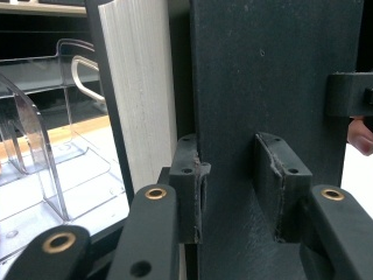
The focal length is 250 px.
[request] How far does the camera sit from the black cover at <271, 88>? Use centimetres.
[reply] approximately 11.3 centimetres
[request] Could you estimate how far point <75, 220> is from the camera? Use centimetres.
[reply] approximately 28.5 centimetres
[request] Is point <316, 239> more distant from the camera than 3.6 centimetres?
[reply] yes
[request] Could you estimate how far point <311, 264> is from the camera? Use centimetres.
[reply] approximately 6.3 centimetres
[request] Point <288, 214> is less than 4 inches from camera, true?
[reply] yes
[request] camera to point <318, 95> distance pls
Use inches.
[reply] approximately 6.0 inches
